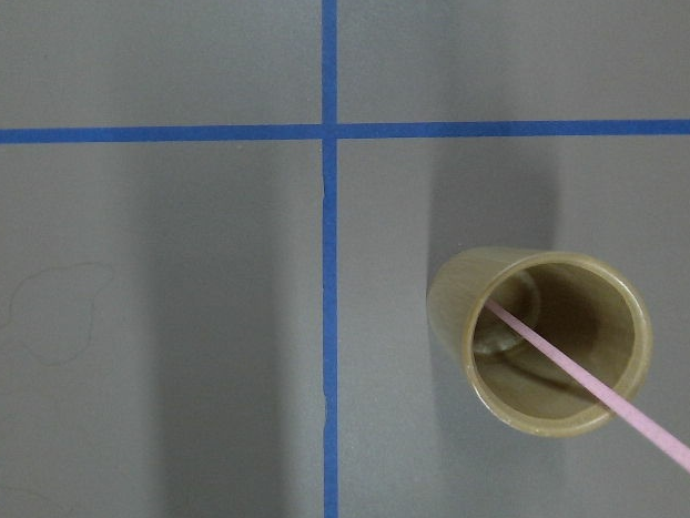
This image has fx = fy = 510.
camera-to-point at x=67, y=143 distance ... 355 millimeters
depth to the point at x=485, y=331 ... 347 millimeters
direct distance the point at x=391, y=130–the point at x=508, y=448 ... 235 millimeters
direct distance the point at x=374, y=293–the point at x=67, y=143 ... 237 millimeters
